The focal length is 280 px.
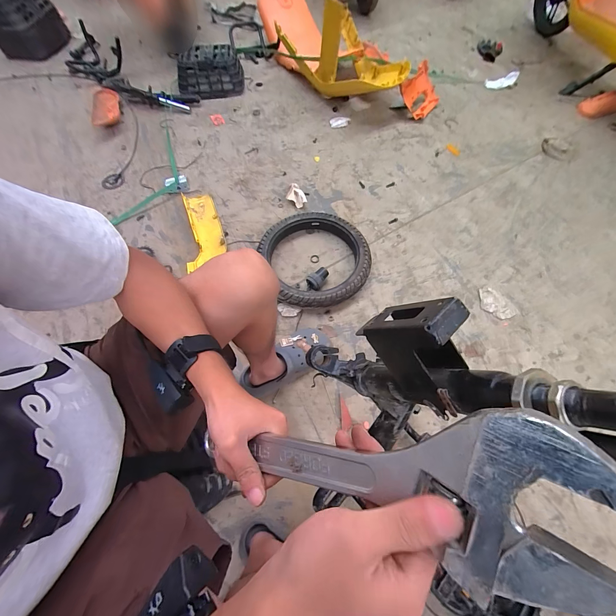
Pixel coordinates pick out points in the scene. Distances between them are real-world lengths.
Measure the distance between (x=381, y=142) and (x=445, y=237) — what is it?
1.639 ft

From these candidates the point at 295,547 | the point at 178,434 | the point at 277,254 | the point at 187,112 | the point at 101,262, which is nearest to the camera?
the point at 295,547

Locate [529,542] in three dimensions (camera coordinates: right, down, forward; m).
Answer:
(0.106, 0.112, 0.132)

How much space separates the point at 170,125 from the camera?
1.158m

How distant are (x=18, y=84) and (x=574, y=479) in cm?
213.7

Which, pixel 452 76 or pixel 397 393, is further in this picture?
pixel 452 76

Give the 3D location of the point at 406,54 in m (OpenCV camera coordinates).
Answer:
(0.535, -1.373, 1.495)

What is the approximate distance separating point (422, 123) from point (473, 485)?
147.5 cm

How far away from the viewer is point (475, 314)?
2.809 ft

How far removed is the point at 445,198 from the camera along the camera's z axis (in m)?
1.075

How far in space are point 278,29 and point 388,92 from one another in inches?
20.00

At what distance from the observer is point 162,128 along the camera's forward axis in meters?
1.134

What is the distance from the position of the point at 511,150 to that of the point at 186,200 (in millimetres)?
1340

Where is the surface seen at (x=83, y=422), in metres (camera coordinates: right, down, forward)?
(-0.240, 0.122, 0.295)

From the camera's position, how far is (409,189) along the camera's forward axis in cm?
107.7

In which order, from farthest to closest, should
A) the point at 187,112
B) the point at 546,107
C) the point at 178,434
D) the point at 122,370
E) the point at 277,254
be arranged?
1. the point at 546,107
2. the point at 187,112
3. the point at 277,254
4. the point at 178,434
5. the point at 122,370

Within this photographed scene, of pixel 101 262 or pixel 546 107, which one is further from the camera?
pixel 546 107

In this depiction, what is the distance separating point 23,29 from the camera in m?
1.174

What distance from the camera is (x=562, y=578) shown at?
12.2cm

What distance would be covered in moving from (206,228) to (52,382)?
0.797 meters

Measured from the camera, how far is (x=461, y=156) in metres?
1.148

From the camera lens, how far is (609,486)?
0.388 ft

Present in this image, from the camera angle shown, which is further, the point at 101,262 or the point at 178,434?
the point at 178,434
